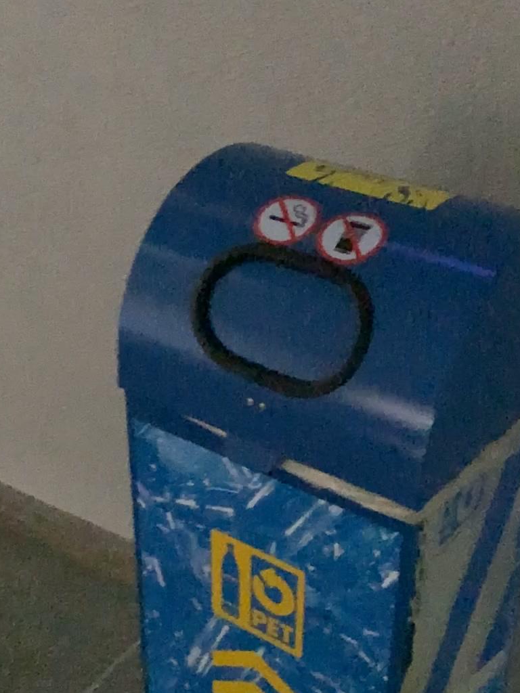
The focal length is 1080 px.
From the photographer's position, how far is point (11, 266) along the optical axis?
2.04 metres

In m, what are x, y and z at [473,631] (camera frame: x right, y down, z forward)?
(0.26, 0.35, 1.30)

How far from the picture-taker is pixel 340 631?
1.13 m

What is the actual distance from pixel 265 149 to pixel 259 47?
0.33m

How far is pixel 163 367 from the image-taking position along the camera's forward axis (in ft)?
3.70

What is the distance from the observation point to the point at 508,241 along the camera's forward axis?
3.32 feet

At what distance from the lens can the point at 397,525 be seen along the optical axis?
3.37ft

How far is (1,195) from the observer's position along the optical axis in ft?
6.50

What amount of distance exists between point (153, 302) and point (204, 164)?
0.17 m

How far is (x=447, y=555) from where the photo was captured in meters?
1.11

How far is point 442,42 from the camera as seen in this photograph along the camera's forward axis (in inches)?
54.9

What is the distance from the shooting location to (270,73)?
1.56m

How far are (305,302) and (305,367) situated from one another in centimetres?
6

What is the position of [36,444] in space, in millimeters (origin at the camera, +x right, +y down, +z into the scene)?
(-465, 203, 2242)

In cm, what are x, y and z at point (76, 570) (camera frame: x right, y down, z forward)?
(-38, 47, 222)
